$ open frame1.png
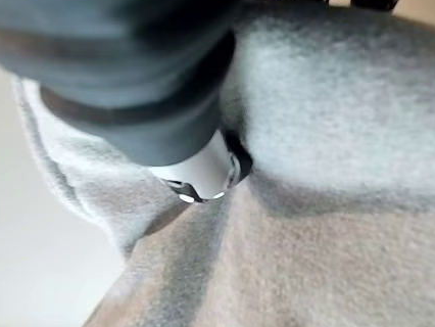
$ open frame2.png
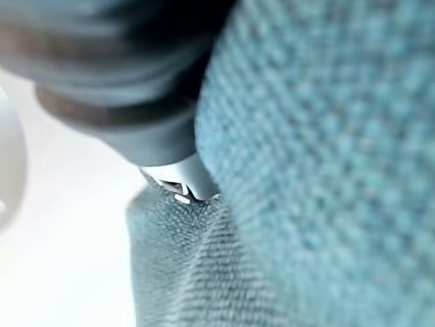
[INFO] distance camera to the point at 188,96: 8.8 centimeters
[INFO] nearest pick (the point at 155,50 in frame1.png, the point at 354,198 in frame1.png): the point at 155,50 in frame1.png
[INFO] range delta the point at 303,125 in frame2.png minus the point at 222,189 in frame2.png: -2.5 centimeters
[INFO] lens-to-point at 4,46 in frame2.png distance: 7.4 centimeters
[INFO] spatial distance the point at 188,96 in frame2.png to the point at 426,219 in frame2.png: 6.2 centimeters
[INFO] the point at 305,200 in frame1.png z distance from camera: 9.9 centimeters
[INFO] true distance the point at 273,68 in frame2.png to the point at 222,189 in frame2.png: 3.7 centimeters
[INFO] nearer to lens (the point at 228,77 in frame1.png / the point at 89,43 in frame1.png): the point at 89,43 in frame1.png
